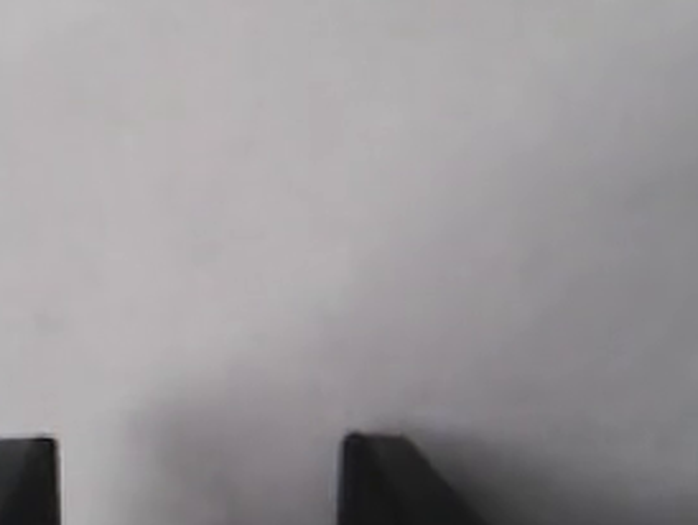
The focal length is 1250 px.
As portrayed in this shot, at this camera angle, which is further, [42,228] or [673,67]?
[42,228]

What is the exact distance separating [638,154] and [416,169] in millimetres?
21

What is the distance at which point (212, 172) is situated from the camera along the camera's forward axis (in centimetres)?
13.4

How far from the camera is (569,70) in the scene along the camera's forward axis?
122 millimetres

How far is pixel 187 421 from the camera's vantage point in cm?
13.8

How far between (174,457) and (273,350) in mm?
17

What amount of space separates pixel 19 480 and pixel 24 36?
0.059 metres

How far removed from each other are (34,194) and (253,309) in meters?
0.030

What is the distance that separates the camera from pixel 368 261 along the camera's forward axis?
5.11 inches

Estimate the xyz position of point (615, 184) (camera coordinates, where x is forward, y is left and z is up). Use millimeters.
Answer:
(121, -24, 7)

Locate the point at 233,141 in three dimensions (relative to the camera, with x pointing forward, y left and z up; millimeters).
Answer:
(133, 12, 13)

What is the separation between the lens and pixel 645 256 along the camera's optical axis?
121mm

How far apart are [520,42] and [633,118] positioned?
0.50 inches

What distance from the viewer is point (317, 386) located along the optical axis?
0.436 feet

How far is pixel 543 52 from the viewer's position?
12.2 centimetres

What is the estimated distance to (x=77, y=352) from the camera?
142 millimetres

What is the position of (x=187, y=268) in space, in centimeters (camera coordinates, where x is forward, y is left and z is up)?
(13.7, 1.8, -0.1)

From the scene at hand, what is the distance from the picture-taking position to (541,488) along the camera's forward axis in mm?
126

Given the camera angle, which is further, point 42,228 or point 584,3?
point 42,228
